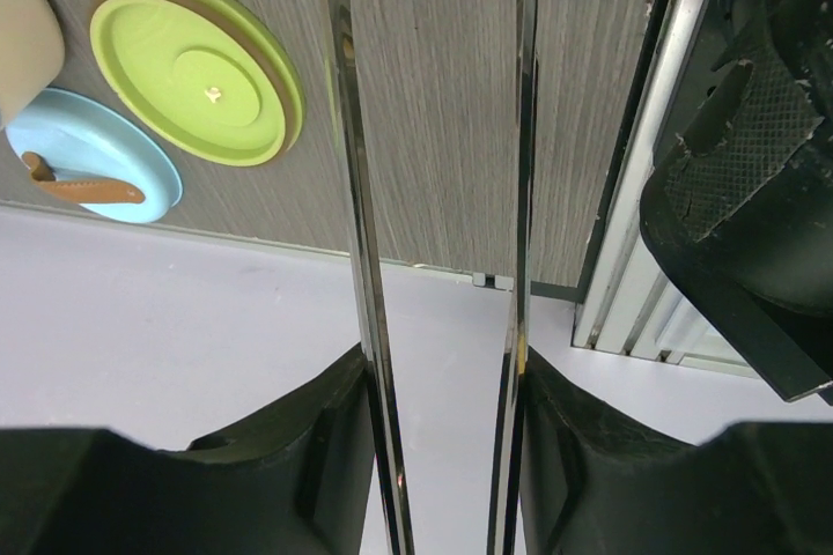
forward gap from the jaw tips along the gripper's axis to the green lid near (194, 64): 17.0 cm.
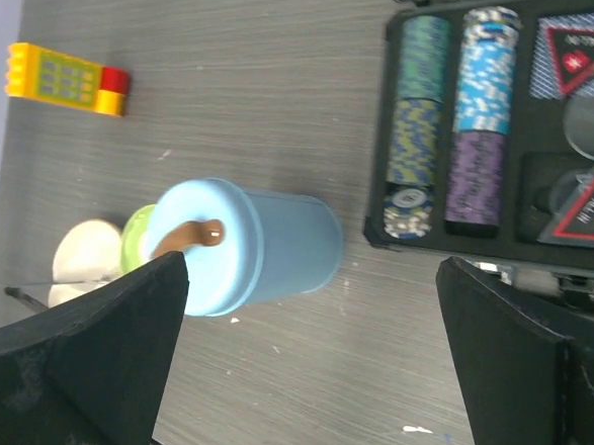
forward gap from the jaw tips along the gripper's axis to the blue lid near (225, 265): 9.2 cm.
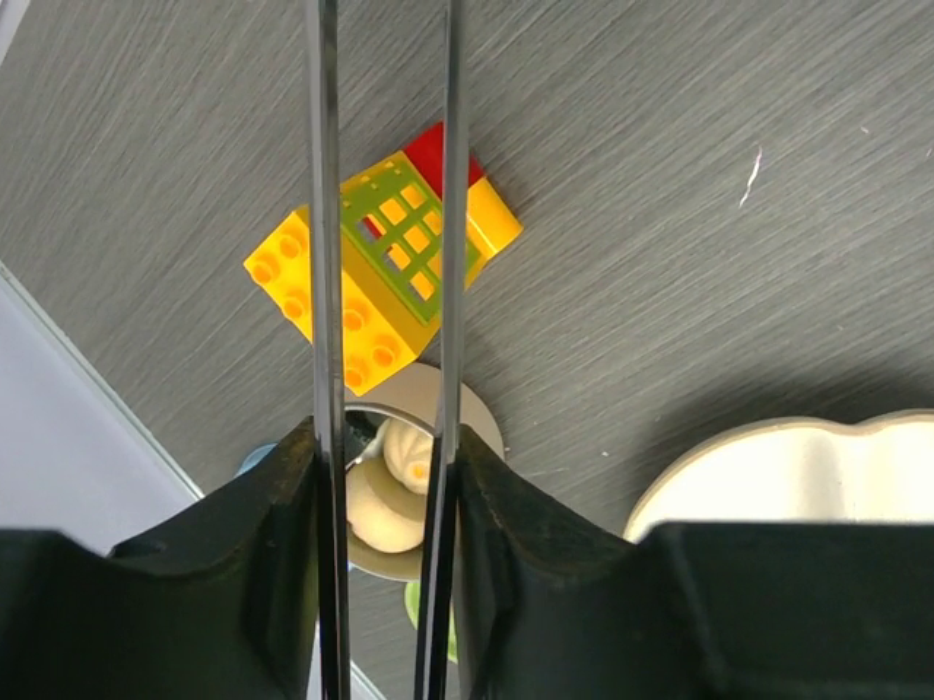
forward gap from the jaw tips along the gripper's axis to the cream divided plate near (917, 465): 5.2 cm.
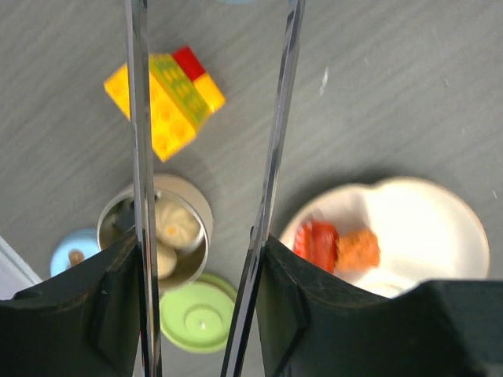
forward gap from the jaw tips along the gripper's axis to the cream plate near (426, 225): 10.8 cm.
